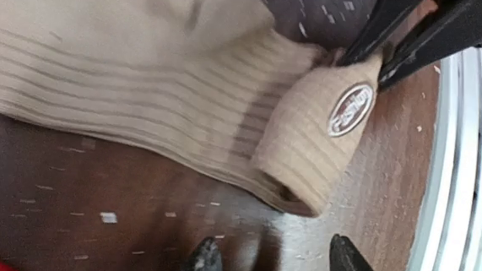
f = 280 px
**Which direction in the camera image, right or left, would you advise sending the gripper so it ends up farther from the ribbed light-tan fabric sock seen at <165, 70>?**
right

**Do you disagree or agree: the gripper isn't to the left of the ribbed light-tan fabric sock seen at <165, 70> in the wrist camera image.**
agree

